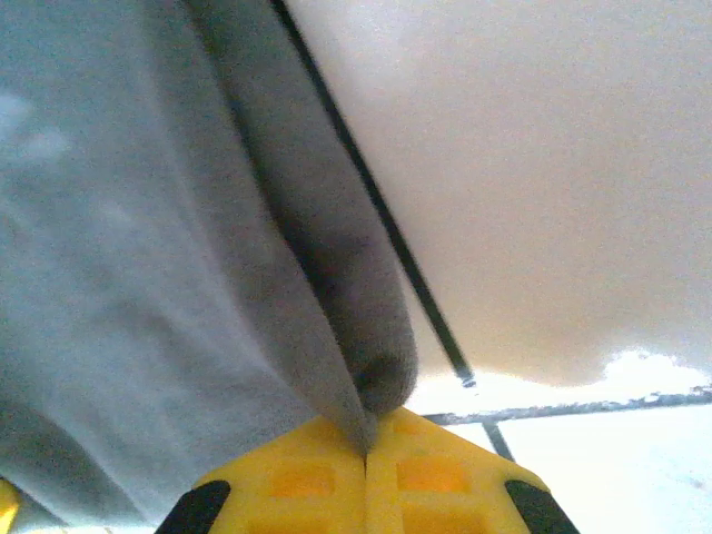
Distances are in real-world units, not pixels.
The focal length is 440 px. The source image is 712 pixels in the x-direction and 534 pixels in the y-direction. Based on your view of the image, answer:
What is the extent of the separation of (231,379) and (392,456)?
0.243 ft

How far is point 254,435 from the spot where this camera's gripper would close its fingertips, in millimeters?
57

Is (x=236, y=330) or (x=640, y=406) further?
(x=236, y=330)

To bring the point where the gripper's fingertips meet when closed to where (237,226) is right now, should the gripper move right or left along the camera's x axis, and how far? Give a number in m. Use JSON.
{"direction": "left", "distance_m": 0.030}

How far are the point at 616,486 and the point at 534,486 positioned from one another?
0.05 meters

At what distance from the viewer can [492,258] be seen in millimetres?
86

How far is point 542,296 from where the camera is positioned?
84 mm

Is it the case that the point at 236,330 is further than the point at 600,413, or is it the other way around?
the point at 236,330

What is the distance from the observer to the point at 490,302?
0.09m

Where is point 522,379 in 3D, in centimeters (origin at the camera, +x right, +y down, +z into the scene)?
(3.5, 2.3, 9.3)

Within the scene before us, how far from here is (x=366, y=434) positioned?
78 millimetres

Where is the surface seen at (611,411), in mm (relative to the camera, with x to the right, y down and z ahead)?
(51, 28, 86)

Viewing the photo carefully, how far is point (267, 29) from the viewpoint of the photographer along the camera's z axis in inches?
3.41

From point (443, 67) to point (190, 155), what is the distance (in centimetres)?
5.9

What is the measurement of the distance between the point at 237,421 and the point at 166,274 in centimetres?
5.0

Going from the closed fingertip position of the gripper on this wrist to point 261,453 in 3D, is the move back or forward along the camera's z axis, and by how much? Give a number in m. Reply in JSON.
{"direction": "back", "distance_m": 0.021}

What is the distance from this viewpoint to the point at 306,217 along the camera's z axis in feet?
0.32

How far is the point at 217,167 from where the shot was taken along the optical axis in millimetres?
99

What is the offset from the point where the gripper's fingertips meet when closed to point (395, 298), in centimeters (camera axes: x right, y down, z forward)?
(0.7, -2.9, 0.3)

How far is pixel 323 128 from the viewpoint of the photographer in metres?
0.09

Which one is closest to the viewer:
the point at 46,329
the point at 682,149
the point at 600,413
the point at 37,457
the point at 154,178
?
the point at 682,149

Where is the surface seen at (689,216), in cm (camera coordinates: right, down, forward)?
(5.2, -0.9, 6.7)

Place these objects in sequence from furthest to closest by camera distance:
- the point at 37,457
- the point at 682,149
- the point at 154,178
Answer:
1. the point at 37,457
2. the point at 154,178
3. the point at 682,149

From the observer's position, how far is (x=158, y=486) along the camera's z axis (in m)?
0.17

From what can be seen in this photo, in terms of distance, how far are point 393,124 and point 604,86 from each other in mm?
36

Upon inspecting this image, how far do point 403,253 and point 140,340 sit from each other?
9.7 cm

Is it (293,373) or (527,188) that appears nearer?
(527,188)
